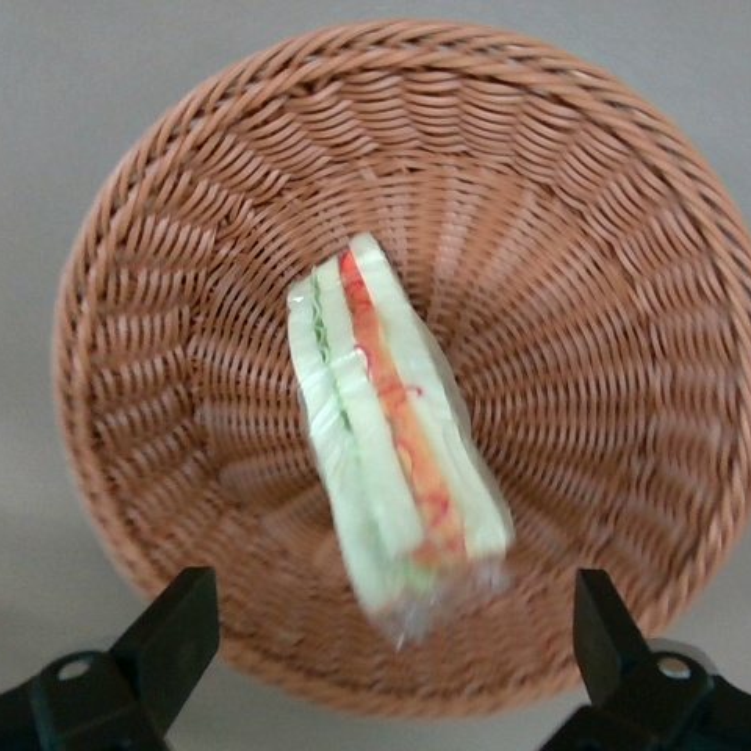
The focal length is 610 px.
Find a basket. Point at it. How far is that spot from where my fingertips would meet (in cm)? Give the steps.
Where the fingertips would meet: at (400, 578), depth: about 16.3 cm
Basket: at (614, 235), depth: about 26.1 cm
Forward = object depth - fingertip depth = 26.1 - 16.3 = 9.8 cm
Right of the fingertips: about 8.5 cm
Down from the fingertips: about -11.6 cm
Total distance = sqrt(forward^2 + right^2 + down^2) = sqrt(9.8^2 + 8.5^2 + (-11.6)^2) = 17.4 cm
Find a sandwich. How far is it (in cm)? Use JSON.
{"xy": [391, 441], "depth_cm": 19.6}
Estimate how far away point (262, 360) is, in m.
0.287
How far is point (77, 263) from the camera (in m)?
0.231
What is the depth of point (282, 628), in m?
0.291
